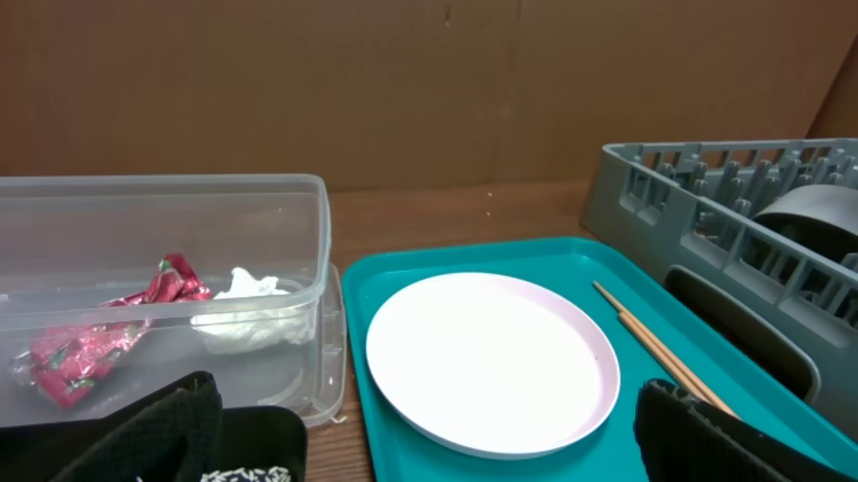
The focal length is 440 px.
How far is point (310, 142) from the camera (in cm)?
57.7
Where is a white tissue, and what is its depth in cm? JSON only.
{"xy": [260, 328], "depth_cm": 23.9}
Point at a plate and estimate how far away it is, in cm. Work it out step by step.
Position in the image: (492, 363)
Opposite edges: (369, 366), (618, 366)
Size in pixels = 618 - 369 = 249 px
Actual size ~ 18.2 cm
Depth = focal length * actual size / size in pixels = 440 * 18.2 / 249 = 32.2 cm
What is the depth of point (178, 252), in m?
0.391
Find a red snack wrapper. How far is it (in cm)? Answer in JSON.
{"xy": [73, 356], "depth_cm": 23.8}
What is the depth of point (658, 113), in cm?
70.8
